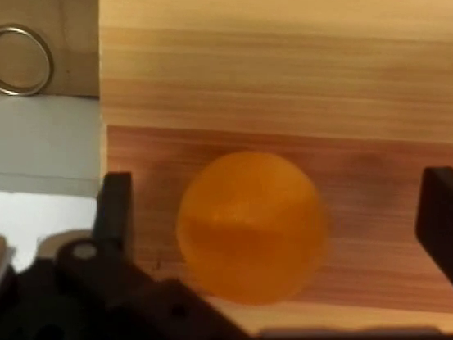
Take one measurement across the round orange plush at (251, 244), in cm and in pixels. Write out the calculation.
True span ≈ 5.1 cm
Edges: (251, 151), (251, 305)
Span in pixels = 305 - 151 = 154 px
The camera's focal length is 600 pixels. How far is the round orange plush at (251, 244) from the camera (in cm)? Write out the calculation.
Depth = focal length × true span / span in pixels = 600 × 5.1 / 154 = 19.9 cm
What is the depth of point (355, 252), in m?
0.218
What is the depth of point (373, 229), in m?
0.214
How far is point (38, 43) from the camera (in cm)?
28.9
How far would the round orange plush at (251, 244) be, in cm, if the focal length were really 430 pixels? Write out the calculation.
Depth = focal length × true span / span in pixels = 430 × 5.1 / 154 = 14.2 cm
